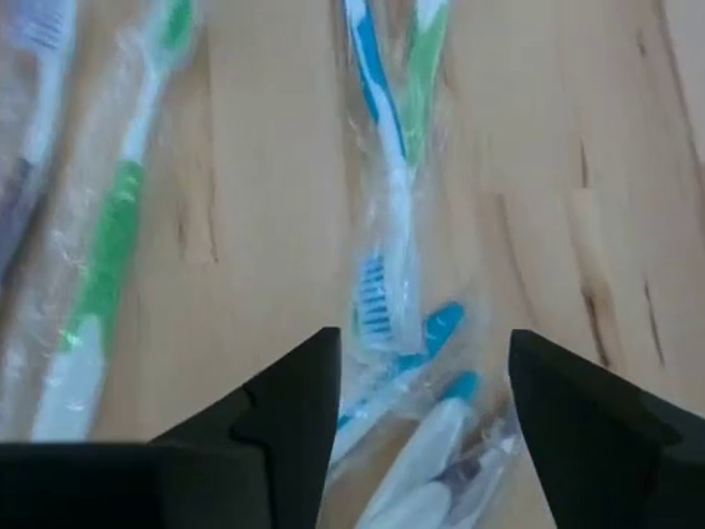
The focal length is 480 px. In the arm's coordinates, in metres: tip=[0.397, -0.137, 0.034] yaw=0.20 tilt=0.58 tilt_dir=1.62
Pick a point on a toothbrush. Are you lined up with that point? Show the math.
Toothbrush: pixel (75, 379)
Going straight down, the gripper lands at: (401, 352)
Gap right in the picture ≈ -0.097 m
Gap up in the picture ≈ -0.009 m
Picture right, in the arm's axes = (cos(yaw), sin(yaw)) = (cos(0.20), sin(0.20)) = (0.980, 0.199)
Picture up, in the arm's axes = (-sin(yaw), cos(yaw)) = (-0.199, 0.980)
Move = gap right × picture right + gap up × picture up = -0.097 × (0.980, 0.199) + (-0.009) × (-0.199, 0.980) = (-0.093, -0.028) m
Goal = tip + move = (0.397, -0.137) + (-0.093, -0.028) = (0.304, -0.165) m
Length of the move = √((-0.093)² + (-0.028)²) = 0.097 m
Lined up (within 0.02 m)? 0.097 ≥ 0.02, so no
